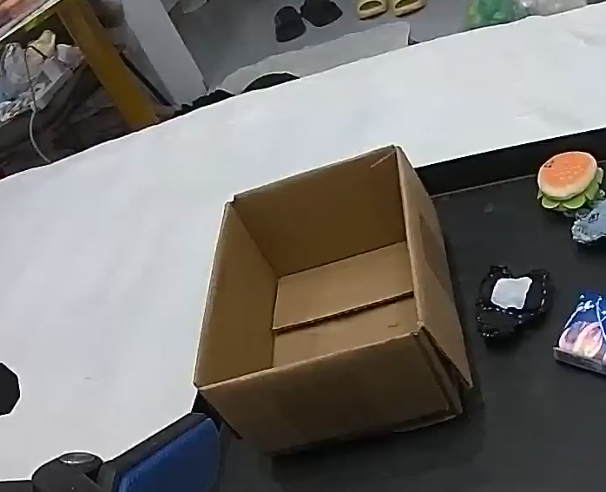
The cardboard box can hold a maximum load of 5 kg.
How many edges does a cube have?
12 edges
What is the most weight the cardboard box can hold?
5 kg
Can you estimate how far the burger toy @ (569, 184) is from pixel (590, 265), in mm? Tell me briefly.
Approximately 70 mm.
Tell me the distance from the viewpoint to pixel (403, 56). Use mm. Tell me briefly.
Roughly 847 mm.
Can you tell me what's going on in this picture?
An open, empty cardboard box sits on a dark surface beside a few small items, including a toy burger, with a white surface and some footwear behind it.
Camera distance of pixel (167, 446), in mm? Tell me briefly.
I'd say 110 mm.
distance camera the burger toy @ (569, 184)
Use mm. Tell me briefly.
Roughly 477 mm from the viewpoint.
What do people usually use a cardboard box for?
Storing or shipping things
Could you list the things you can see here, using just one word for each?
Box, burger, packet, shoes, table
